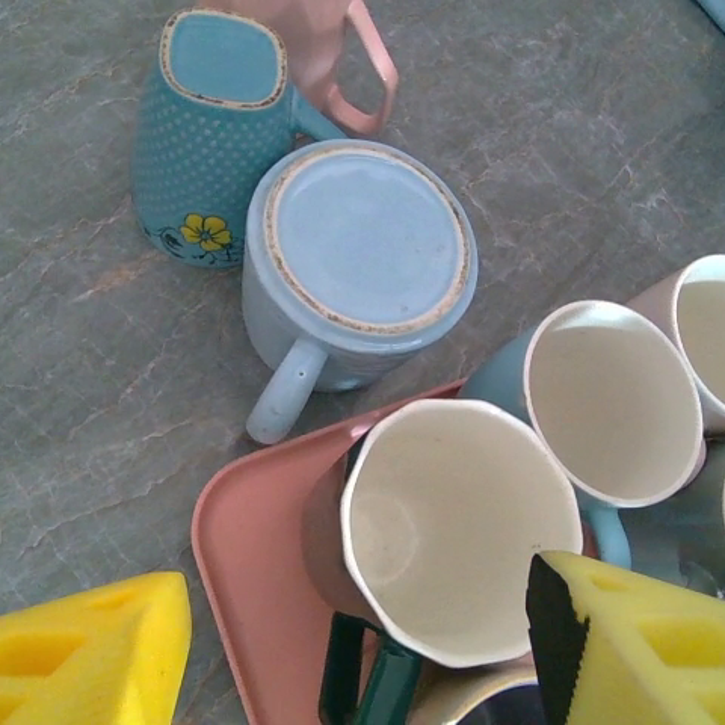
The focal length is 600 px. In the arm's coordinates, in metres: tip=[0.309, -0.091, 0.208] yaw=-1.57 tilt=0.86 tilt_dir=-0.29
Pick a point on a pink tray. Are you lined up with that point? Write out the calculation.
Pink tray: at (271, 615)
Where the gripper would land if lowered straight down: (232, 587)
Offset right in the picture ≈ 0.018 m
Offset up in the picture ≈ -0.012 m
Picture right, in the arm's axes = (cos(yaw), sin(yaw)) = (cos(-1.57), sin(-1.57)) = (0.001, -1.000)
Picture up, in the arm's axes = (-sin(yaw), cos(yaw)) = (1.000, 0.001)
Move = offset right * picture right + offset up * picture up = 0.018 * (0.001, -1.000) + (-0.012) * (1.000, 0.001) = (-0.012, -0.018) m
Goal = tip + move = (0.309, -0.091) + (-0.012, -0.018) = (0.297, -0.109) m
Distance to move = sqrt((-0.012)^2 + (-0.018)^2) = 0.022 m
Lined up (within 0.02 m)? 0.022 >= 0.02, so no
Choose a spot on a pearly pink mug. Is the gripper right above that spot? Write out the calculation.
Pearly pink mug: at (311, 26)
Where the gripper would land if lowered straight down: (232, 587)
Offset right in the picture ≈ 0.014 m
Offset up in the picture ≈ 0.249 m
Picture right, in the arm's axes = (cos(yaw), sin(yaw)) = (cos(-1.57), sin(-1.57)) = (0.001, -1.000)
Picture up, in the arm's axes = (-sin(yaw), cos(yaw)) = (1.000, 0.001)
Move = offset right * picture right + offset up * picture up = 0.014 * (0.001, -1.000) + 0.249 * (1.000, 0.001) = (0.249, -0.014) m
Goal = tip + move = (0.309, -0.091) + (0.249, -0.014) = (0.558, -0.105) m
Distance to move = sqrt(0.249^2 + (-0.014)^2) = 0.249 m
Lined up (within 0.02 m)? 0.249 >= 0.02, so no
